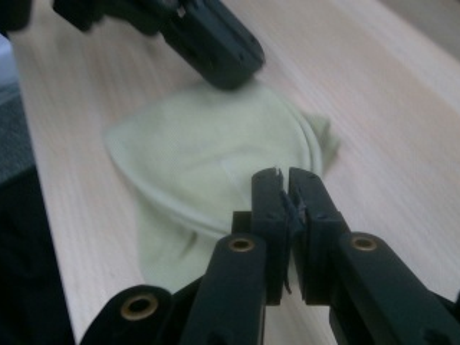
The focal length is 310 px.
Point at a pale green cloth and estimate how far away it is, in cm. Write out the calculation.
Position in the image: (190, 148)
Opposite edges: (138, 212), (304, 115)
Size in pixels = sqrt((304 - 138)^2 + (212 - 115)^2) = 192 px
Physical size: about 8.7 cm
Depth = focal length * physical size / size in pixels = 310 * 8.7 / 192 = 14.0 cm
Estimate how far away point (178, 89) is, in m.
0.169
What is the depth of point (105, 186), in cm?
15.3
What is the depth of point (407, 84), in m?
0.151
